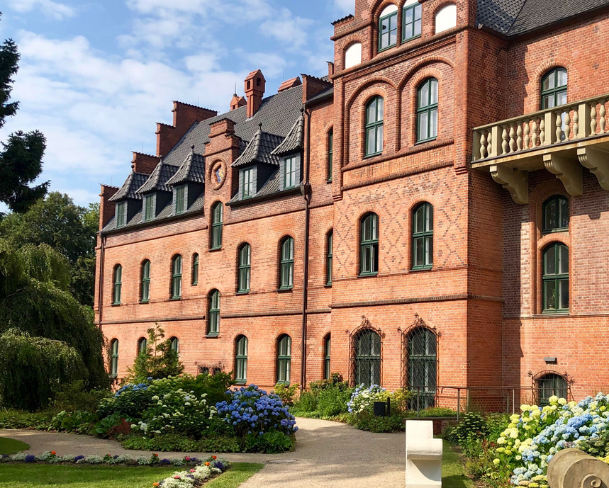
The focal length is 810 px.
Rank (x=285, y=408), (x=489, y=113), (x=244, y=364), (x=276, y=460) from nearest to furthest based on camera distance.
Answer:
(x=276, y=460) → (x=285, y=408) → (x=489, y=113) → (x=244, y=364)

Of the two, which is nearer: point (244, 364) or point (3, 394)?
point (3, 394)

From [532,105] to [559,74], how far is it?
1023mm

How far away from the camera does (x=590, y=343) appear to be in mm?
18287

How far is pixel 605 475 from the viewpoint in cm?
620

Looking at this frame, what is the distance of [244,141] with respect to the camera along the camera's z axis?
33.1 m

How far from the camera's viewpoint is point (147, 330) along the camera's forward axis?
3658 cm

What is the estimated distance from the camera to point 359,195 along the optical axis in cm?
2336

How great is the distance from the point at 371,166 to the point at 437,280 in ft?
14.2

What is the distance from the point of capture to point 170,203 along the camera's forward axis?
37.1 m

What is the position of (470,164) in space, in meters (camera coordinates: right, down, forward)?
(4.16, -1.99, 19.95)

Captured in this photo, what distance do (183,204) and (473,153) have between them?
17481 mm

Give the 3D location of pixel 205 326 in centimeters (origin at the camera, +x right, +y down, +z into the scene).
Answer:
(-388, 325, 3257)

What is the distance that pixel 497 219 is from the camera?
20.4 metres

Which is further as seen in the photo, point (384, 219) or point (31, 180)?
point (384, 219)

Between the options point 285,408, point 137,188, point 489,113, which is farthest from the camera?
point 137,188

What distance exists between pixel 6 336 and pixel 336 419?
8.97 m

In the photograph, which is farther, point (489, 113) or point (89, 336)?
point (89, 336)

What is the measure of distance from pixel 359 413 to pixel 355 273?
14.0 feet

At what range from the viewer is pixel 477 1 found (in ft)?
69.0

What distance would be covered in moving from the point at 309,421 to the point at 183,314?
43.9 feet

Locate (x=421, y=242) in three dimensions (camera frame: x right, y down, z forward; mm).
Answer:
(3118, -37, 21344)

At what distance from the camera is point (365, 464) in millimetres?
13794
